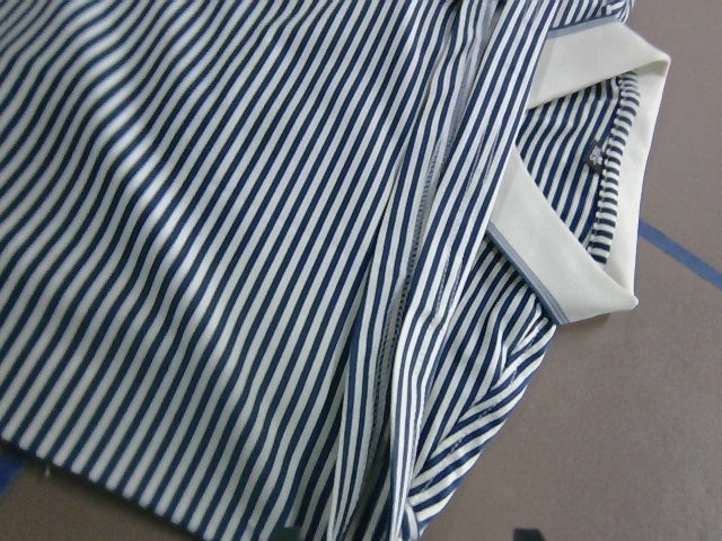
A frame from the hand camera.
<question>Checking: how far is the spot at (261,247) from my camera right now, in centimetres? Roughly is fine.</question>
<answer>Around 22 centimetres.</answer>
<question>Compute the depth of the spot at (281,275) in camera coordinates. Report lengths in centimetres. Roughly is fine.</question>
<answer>Depth: 22 centimetres.</answer>
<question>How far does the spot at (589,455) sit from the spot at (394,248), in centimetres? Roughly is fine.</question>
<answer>Roughly 13 centimetres.</answer>
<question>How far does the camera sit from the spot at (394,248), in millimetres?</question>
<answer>The depth is 227 millimetres.</answer>
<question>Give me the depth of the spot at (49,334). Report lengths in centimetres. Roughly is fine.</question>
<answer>Somewhere near 19 centimetres.</answer>
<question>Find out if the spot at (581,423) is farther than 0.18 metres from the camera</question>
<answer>Yep.</answer>
